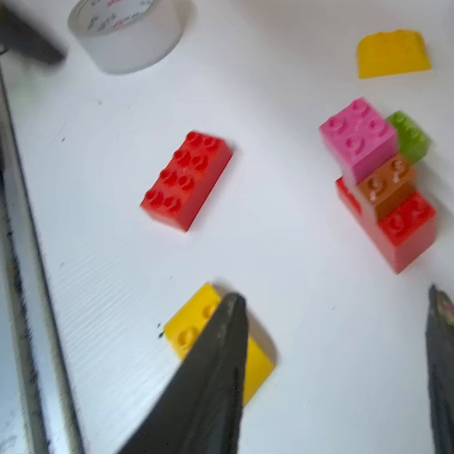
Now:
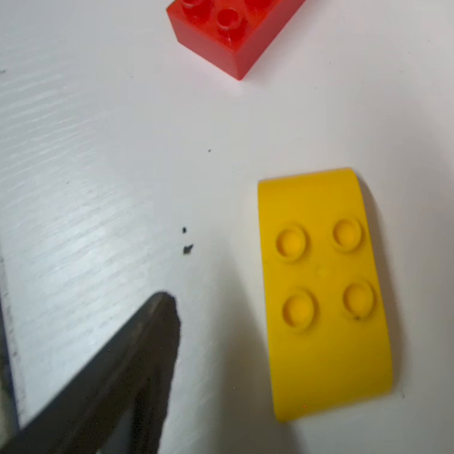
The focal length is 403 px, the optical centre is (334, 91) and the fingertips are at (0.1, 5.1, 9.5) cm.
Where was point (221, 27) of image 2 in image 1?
[167, 207]
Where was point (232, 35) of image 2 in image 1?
[174, 209]
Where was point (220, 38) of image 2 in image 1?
[167, 213]
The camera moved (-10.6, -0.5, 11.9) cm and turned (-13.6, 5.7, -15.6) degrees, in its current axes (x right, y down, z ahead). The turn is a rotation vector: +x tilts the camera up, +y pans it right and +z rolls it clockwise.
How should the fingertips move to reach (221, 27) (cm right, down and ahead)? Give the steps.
Same point in image 1: (167, 207)
Lens distortion: small
With the camera's turn undone = (167, 207) rotated by (13.6, -5.7, 15.6) degrees = (110, 57)
Disparity in x = 110 - 221 = -111 px
Pixels from centre = 110 - 334 = -224 px
Depth = (focal length * move right - pixels from centre * move ahead) / disparity = (403 * (-10.6) - (-224) * 11.9) / (-111) = (-4271.8 - (-2665.6)) / (-111) = -1606.2 / (-111) = 14.5 cm
Right of the camera ~ -4.0 cm
Down from the camera ~ -2.1 cm
Offset = (right, down, depth) - fingertips = (-4.0, -2.1, 14.5) - (0.1, 5.1, 9.5) = (-4.1, -7.2, 5.0) cm
Between the fingers? no
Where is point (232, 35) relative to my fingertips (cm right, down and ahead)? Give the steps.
Same point in image 1: (174, 209)
Lens distortion: small
With the camera's turn undone = (174, 209) rotated by (13.6, -5.7, 15.6) degrees = (117, 61)
Disparity in x = 117 - 232 = -115 px
Pixels from centre = 117 - 334 = -217 px
Depth = (focal length * move right - pixels from centre * move ahead) / disparity = (403 * (-10.6) - (-217) * 11.9) / (-115) = (-4271.8 - (-2582.3)) / (-115) = -1689.5 / (-115) = 14.7 cm
Right of the camera = (x - centre x) * depth / focal length = (232 - 334) * 14.7 / 403 = -3.7 cm
Down from the camera = (y - centre y) * depth / focal length = (35 - 91) * 14.7 / 403 = -2.0 cm
Offset = (right, down, depth) - fingertips = (-3.7, -2.0, 14.7) - (0.1, 5.1, 9.5) = (-3.8, -7.1, 5.2) cm
Between the fingers? no
